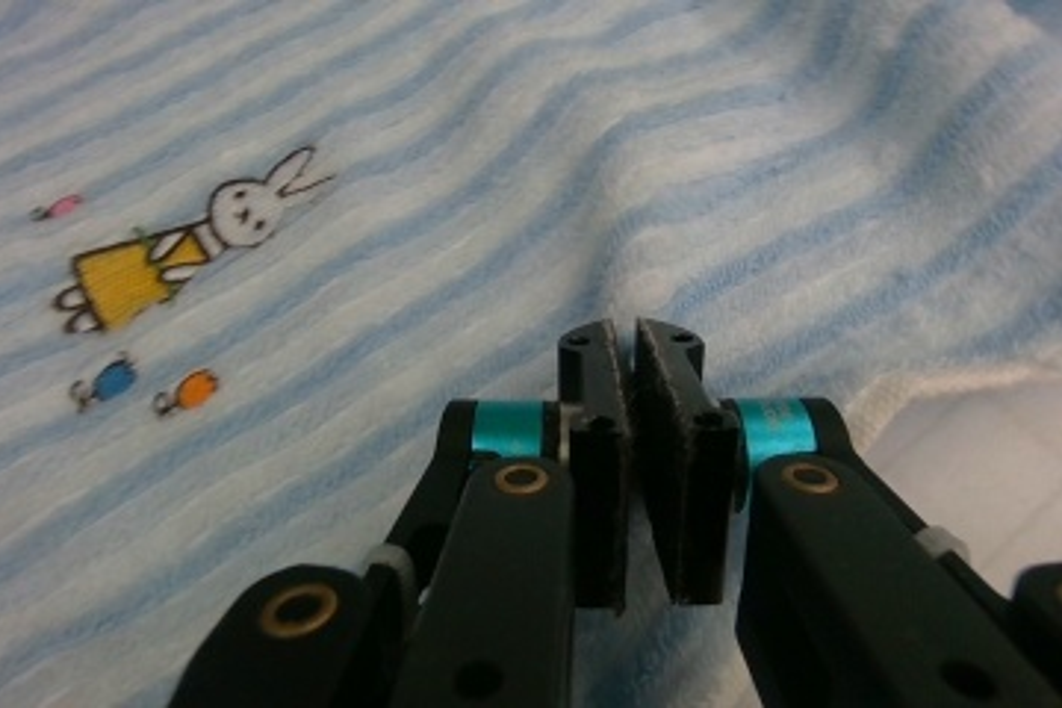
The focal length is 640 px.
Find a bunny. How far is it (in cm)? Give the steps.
Location: (134, 272)
Edge pixels: (63, 309), (326, 177)
Apparent span = sqrt((326 - 63)^2 + (309 - 177)^2) = 294 px
True span: about 6.0 cm
Distance from the camera = focal length * true span / apparent span = 640 * 6.0 / 294 = 13.1 cm
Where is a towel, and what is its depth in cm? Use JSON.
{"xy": [293, 207], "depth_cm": 13.9}
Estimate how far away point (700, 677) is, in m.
0.08
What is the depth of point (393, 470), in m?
0.11
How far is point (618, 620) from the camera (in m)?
0.08
